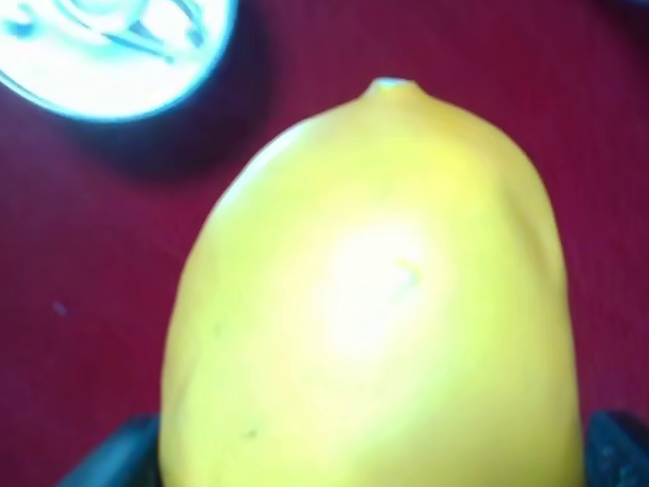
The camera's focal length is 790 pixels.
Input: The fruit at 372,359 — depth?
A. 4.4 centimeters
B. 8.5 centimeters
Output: B
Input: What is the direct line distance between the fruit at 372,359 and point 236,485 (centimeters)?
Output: 2.1 centimeters.
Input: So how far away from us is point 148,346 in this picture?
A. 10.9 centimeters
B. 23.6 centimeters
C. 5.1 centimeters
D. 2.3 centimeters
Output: B
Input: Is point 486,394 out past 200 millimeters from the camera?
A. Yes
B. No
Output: B
